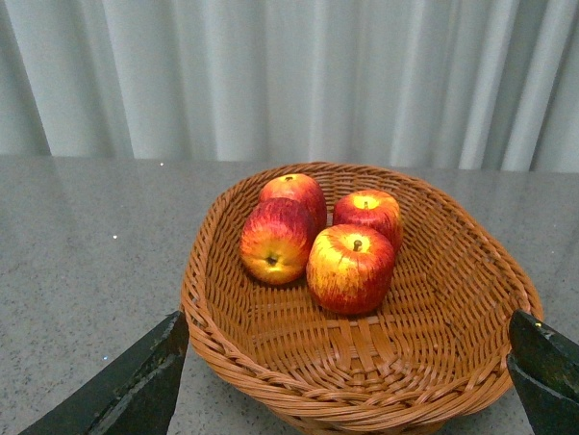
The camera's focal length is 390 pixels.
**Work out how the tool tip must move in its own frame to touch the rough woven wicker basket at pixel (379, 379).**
1.5 inches right, 5.5 inches down and 3.8 inches forward, relative to the hand.

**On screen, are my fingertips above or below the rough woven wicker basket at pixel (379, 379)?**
The fingertips appear above the rough woven wicker basket at pixel (379, 379) in the picture.

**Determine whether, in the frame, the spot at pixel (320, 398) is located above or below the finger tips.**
In the frame, the spot at pixel (320, 398) is below the finger tips.

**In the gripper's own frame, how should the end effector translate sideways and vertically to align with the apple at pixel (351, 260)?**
Aligning the claw with the apple at pixel (351, 260) in the tool frame takes 0.9 inches right and 3.3 inches down.

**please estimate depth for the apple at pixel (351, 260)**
The depth is 11.0 inches.

